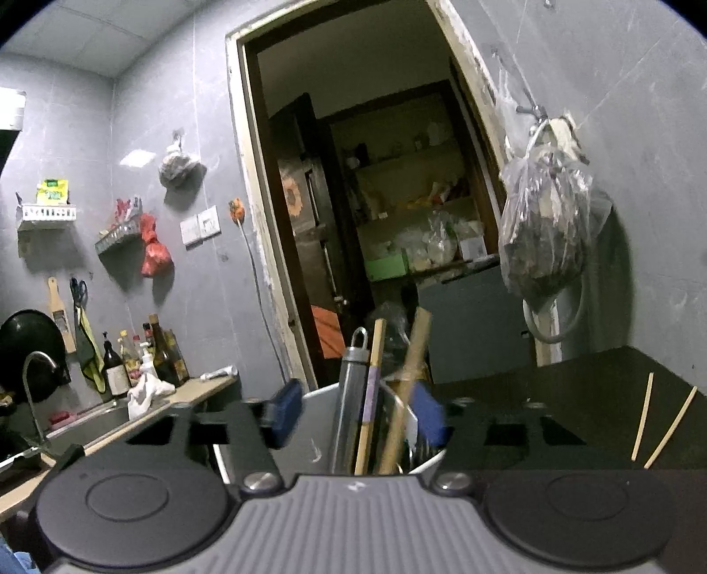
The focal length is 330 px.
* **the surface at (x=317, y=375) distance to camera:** 1038 millimeters
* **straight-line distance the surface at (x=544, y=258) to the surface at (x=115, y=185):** 1626 millimeters
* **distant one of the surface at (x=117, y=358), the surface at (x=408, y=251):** the surface at (x=408, y=251)
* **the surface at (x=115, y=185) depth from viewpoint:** 1116 millimeters
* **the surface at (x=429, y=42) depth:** 1387 millimeters
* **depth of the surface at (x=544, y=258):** 469 millimeters
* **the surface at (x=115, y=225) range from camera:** 1010 millimeters
